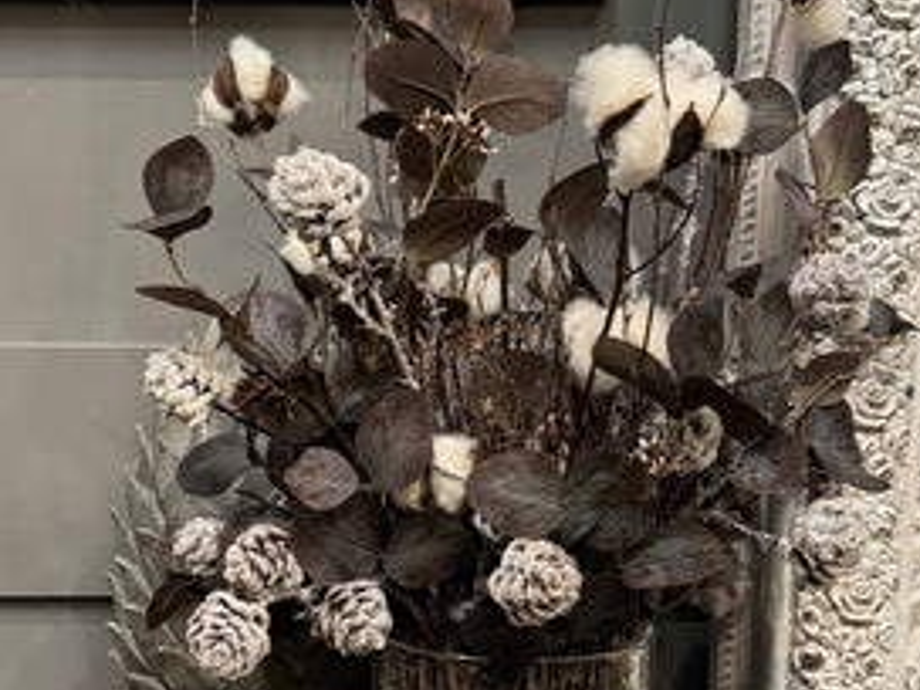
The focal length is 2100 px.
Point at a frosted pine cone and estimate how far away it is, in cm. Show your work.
Location: (316, 191)
Opposite edges: (268, 184), (363, 201)
Span in pixels = sqrt((363 - 268)^2 + (201 - 184)^2) = 97 px
True span ≈ 4.6 cm
Distance = focal length * true span / span in pixels = 2100 * 4.6 / 97 = 99.6 cm
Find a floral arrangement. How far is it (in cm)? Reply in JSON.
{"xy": [502, 329], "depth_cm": 111.3}
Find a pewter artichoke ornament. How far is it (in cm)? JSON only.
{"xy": [164, 657], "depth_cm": 125.6}
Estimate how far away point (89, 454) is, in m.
1.365
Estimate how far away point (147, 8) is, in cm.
131.8
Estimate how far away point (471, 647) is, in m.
1.093
